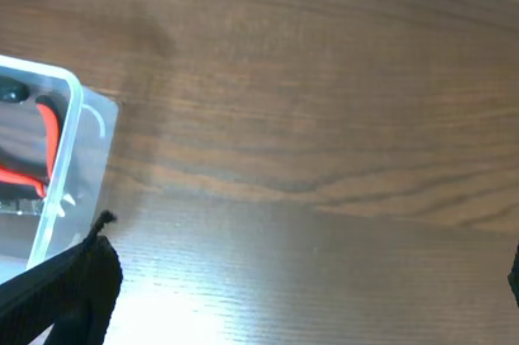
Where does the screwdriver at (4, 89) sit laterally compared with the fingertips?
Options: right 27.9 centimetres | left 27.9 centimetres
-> left 27.9 centimetres
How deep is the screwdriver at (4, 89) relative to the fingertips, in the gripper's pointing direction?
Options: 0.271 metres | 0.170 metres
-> 0.271 metres
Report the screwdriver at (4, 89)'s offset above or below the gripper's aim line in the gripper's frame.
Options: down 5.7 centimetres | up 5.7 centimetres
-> down 5.7 centimetres
